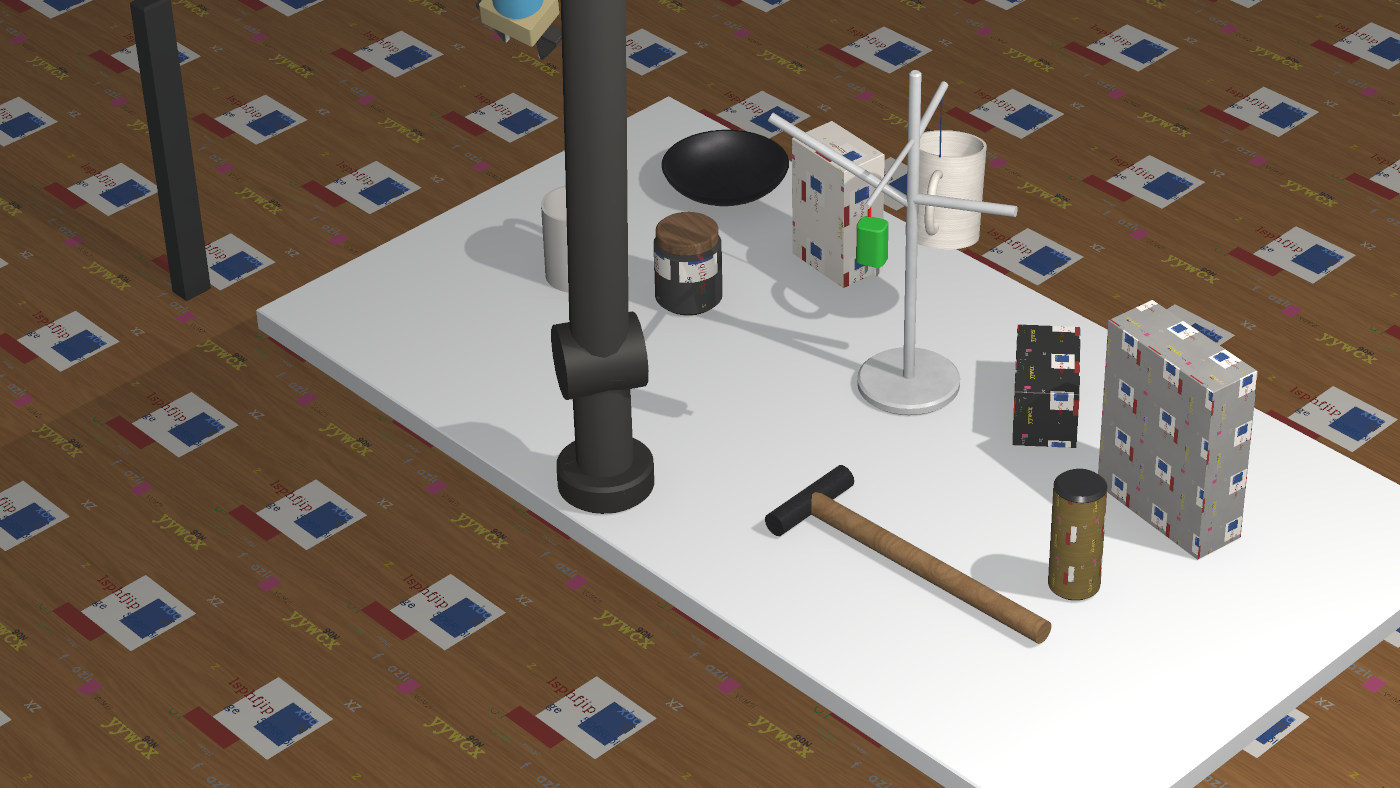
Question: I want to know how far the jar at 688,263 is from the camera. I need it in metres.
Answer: 3.56 m.

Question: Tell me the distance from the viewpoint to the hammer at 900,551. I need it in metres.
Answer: 3.23 m.

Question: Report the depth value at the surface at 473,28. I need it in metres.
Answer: 5.40 m.

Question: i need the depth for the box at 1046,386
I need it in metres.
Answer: 3.37 m.

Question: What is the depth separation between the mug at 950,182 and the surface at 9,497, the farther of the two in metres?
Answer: 0.97 m.

